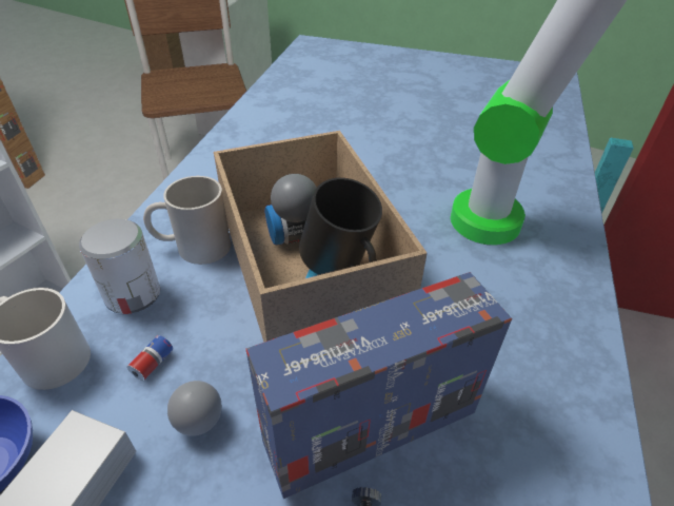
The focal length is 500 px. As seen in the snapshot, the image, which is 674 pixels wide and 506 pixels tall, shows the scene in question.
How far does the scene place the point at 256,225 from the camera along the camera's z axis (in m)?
0.799

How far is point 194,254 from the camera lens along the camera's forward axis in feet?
2.371

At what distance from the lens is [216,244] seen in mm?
723

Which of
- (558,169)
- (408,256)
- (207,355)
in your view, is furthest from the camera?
(558,169)

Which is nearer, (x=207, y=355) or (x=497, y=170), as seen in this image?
(x=207, y=355)

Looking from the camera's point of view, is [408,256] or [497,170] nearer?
[408,256]

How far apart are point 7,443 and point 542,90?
0.731m

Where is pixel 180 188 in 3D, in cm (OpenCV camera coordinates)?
(-22.6, -9.4, 72.2)

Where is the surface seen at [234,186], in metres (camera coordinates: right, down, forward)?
(-0.161, -0.105, 0.783)

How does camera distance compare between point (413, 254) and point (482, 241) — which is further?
point (482, 241)

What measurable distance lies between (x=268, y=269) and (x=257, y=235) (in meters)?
0.078

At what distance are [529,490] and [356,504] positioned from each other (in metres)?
0.177

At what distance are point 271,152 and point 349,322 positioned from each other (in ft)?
1.321

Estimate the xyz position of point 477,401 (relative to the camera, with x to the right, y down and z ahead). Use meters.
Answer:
(0.154, 0.162, 0.547)

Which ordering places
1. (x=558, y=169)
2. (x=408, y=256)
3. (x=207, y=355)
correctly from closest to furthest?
(x=408, y=256) < (x=207, y=355) < (x=558, y=169)

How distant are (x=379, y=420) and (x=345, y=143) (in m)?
0.435

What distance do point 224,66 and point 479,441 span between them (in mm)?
2195

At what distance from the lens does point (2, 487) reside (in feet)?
1.545

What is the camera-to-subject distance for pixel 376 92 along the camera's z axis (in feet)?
3.800

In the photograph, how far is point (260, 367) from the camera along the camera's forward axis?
0.410 m

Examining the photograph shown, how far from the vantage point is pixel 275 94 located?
1142 mm

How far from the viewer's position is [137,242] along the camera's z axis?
610 mm

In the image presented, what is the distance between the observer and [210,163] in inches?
36.61
